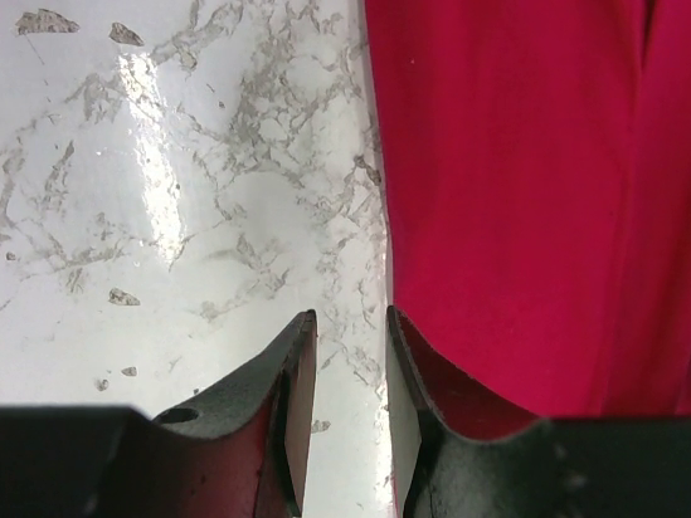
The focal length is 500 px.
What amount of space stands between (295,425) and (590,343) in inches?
7.32

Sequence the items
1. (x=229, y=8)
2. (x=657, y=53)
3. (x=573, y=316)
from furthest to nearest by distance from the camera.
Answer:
(x=573, y=316)
(x=657, y=53)
(x=229, y=8)

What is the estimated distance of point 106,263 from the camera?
176mm

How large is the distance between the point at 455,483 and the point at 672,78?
191 millimetres

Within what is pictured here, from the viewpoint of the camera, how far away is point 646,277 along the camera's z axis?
0.220m

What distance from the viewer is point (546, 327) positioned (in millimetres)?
221

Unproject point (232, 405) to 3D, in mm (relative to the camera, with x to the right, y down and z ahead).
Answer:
(-18, 23, 78)

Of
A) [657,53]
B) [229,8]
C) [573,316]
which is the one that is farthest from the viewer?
[573,316]

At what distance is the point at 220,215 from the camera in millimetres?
176

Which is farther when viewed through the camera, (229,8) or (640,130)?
(640,130)

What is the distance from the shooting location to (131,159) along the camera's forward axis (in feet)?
0.533

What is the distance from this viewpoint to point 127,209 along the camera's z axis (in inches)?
6.66

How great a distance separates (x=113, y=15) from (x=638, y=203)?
0.204 m

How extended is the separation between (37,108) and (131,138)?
0.091ft

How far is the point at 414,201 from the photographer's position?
0.605ft

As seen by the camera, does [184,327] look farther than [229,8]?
Yes

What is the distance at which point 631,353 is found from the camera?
0.779 ft

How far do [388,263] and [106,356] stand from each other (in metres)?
0.116

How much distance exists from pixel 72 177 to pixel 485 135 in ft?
0.464

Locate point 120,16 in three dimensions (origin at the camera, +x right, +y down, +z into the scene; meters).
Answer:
(-0.066, -0.071, 0.145)

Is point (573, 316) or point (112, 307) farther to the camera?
point (573, 316)

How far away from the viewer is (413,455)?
0.079 metres

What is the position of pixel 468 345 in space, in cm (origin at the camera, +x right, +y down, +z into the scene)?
(5.5, 3.8, 21.8)
